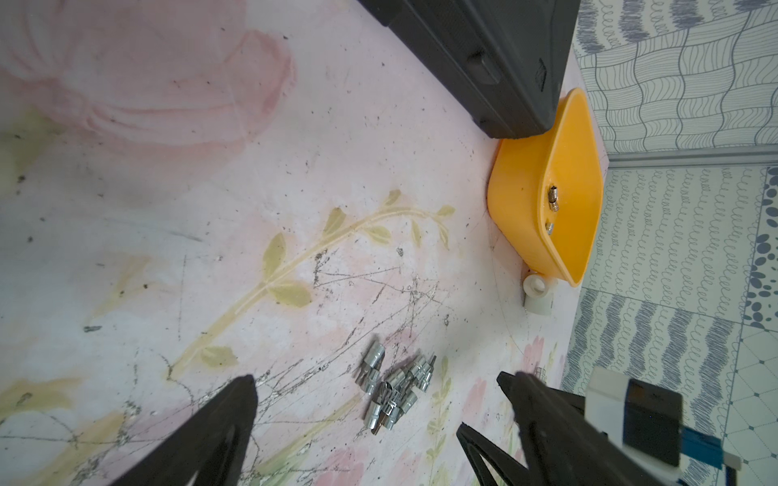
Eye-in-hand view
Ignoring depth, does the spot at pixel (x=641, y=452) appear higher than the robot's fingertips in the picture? No
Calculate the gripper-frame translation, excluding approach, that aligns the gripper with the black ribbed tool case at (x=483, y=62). Right: 6.9 centimeters, up: 10.4 centimeters
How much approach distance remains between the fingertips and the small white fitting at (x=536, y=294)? 26.5 centimeters
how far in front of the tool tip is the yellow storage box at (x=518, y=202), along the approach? 20.5 centimeters
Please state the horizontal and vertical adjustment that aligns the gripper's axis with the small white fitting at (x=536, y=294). Right: 22.8 centimeters, down: 16.8 centimeters
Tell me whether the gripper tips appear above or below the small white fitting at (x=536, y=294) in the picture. Below
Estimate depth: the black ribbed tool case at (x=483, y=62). 19.0 centimeters
